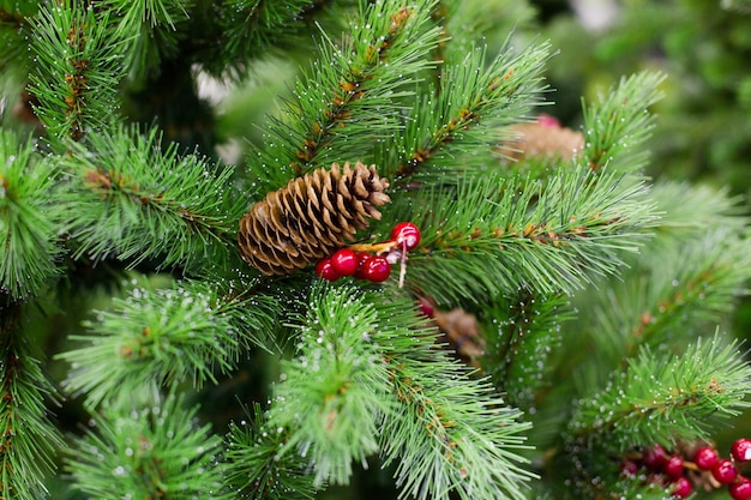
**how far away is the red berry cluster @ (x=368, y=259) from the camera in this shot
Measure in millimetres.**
It's 532 mm away.

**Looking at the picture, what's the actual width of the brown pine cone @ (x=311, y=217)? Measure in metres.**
It's about 0.042 m across.

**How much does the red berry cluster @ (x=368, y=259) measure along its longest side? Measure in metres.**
I'd put the red berry cluster @ (x=368, y=259) at 0.056 m.

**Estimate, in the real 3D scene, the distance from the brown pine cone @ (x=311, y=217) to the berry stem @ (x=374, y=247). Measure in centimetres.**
I get 3.7 cm.

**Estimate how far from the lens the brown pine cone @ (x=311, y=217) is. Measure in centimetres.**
Looks like 51.9 cm.

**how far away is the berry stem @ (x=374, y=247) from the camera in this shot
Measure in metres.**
Approximately 0.528 m.

